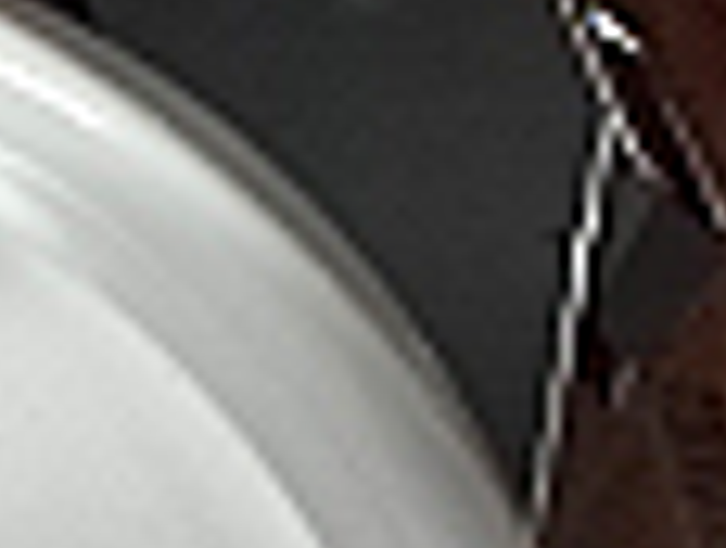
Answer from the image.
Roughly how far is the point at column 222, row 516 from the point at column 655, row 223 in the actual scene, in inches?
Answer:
approx. 15.2 in
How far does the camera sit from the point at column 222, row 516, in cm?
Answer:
approx. 17.2 cm
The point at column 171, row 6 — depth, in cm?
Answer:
approx. 56.5 cm
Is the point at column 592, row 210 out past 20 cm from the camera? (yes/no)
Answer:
yes
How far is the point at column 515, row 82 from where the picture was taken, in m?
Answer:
approx. 0.504 m
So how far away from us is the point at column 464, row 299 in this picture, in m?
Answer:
approx. 0.519 m
